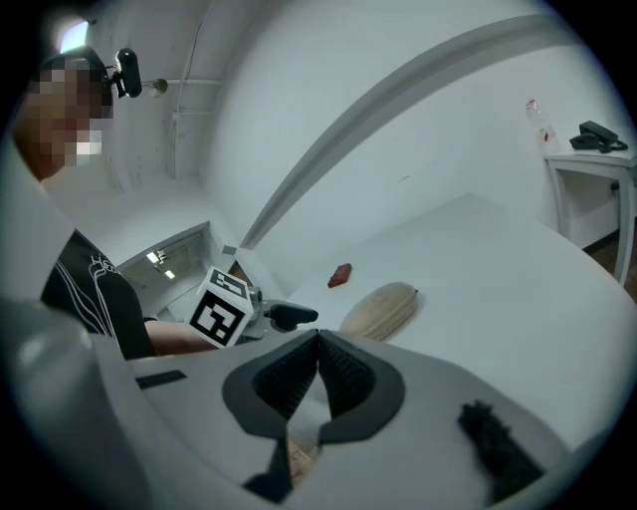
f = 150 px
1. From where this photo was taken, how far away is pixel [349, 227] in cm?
Pixel [349, 227] sits about 111.7cm away.
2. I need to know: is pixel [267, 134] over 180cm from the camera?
no
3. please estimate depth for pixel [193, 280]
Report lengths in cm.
About 430.9cm.
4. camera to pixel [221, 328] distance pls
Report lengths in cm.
I'd estimate 14.6cm.
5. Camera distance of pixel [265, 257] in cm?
203.4cm.
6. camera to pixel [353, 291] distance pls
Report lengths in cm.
Roughly 46.7cm from the viewpoint.
